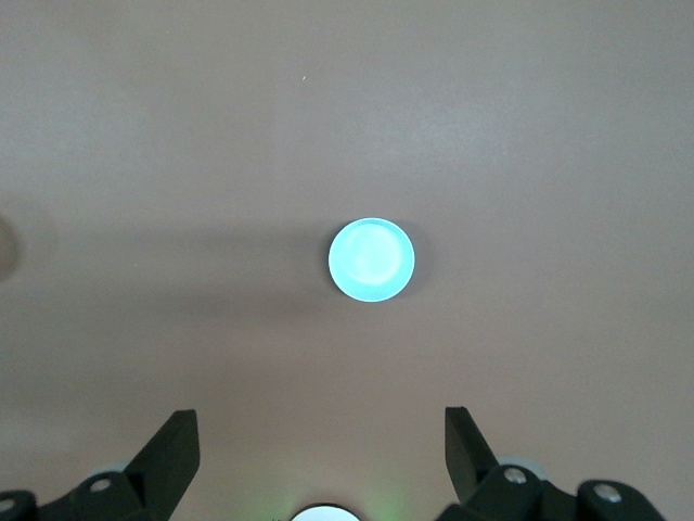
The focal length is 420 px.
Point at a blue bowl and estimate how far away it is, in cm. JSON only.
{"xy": [370, 258], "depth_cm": 61.8}
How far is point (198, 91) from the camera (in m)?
0.592
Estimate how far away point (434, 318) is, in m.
0.646
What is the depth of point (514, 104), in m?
0.580
